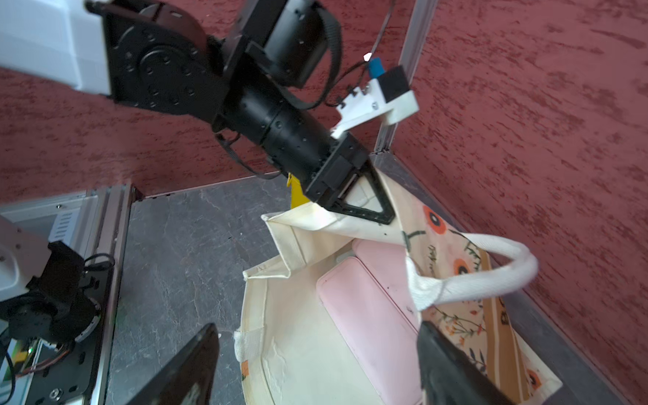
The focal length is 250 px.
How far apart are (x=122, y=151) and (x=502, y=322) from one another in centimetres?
72.4

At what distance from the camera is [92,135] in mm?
483

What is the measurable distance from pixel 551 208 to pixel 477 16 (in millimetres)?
372

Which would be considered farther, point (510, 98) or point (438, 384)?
point (510, 98)

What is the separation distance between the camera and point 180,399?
7.0cm

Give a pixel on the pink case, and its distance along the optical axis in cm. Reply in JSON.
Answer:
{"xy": [369, 327], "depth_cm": 37.8}

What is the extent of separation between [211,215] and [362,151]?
1.448ft

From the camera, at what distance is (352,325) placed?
0.383 m

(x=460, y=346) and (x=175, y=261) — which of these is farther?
(x=175, y=261)

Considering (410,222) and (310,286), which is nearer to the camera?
(410,222)

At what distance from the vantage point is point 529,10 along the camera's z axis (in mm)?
423

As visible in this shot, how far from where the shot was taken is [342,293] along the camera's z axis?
40.9 cm

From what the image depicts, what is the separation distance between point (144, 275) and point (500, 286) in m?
0.525

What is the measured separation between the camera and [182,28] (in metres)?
0.163

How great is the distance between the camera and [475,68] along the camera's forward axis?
52.4cm

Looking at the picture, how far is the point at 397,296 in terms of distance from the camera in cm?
40.0

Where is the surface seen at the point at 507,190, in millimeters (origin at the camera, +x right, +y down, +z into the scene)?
(372, -24, 519)

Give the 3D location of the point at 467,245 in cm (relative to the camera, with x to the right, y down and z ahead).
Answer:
(14.6, 4.1, 26.1)
